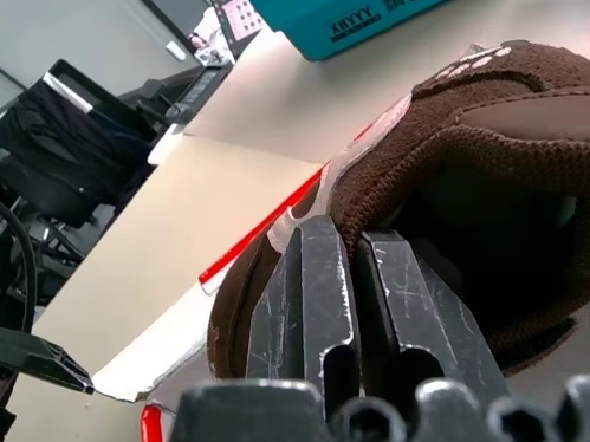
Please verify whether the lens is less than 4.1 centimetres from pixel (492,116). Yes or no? No.
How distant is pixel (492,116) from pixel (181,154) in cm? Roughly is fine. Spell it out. Fifty-one centimetres.
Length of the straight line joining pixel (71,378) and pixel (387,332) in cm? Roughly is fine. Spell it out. Twenty-one centimetres.
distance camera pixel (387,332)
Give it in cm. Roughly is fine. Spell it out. Six centimetres.
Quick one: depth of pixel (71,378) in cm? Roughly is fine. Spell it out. Twenty-two centimetres.
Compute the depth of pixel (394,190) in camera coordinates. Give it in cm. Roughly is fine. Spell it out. Ten centimetres.
